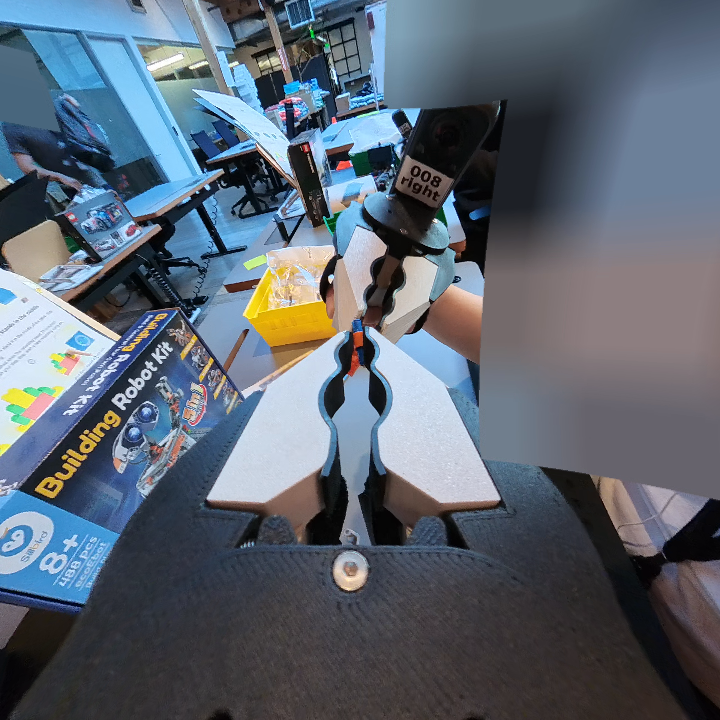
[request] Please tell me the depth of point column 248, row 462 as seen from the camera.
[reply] ~2.9 inches
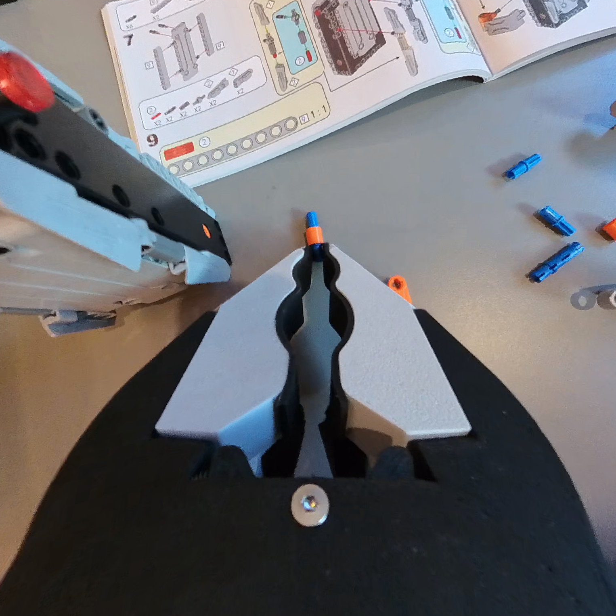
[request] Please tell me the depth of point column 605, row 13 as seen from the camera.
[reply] ~5.2 inches
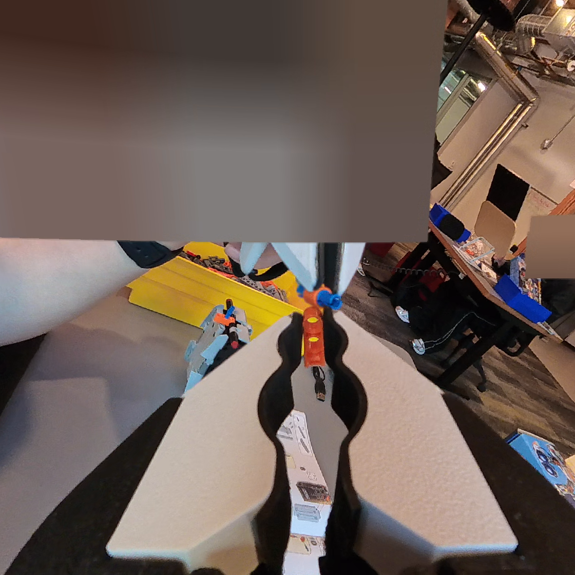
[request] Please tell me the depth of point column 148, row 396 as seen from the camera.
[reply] ~18.2 inches
